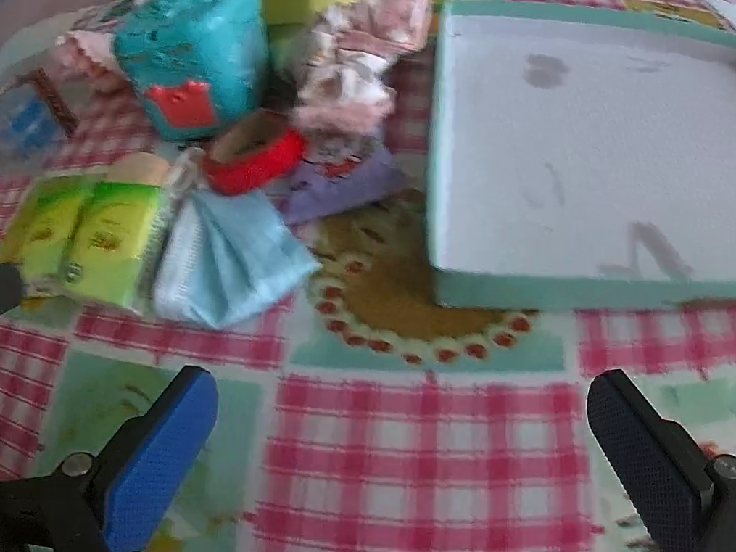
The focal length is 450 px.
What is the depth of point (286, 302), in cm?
19.2
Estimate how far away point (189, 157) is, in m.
0.24
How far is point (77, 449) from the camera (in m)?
0.15
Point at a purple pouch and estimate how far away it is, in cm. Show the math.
Pixel: (344, 171)
Edges: (290, 182), (391, 155)
Apparent size = √((391 − 290)² + (182 − 155)²) = 105 px
Physical size ≈ 5.2 cm
Depth = focal length × physical size / apparent size = 450 × 5.2 / 105 = 22.3 cm
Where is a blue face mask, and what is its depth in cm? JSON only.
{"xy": [231, 260], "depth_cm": 18.5}
